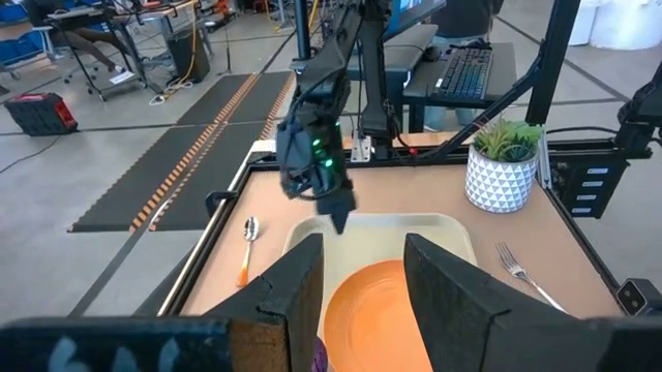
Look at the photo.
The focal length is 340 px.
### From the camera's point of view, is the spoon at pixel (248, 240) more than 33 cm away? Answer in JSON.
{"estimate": true}

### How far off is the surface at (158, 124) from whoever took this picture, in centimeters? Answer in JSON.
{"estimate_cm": 374}

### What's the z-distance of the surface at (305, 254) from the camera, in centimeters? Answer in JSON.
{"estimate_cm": 9}

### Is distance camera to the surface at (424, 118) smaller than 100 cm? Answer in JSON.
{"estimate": false}

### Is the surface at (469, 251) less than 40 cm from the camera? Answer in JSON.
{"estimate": false}

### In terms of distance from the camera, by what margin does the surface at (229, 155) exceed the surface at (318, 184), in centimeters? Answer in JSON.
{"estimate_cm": 247}

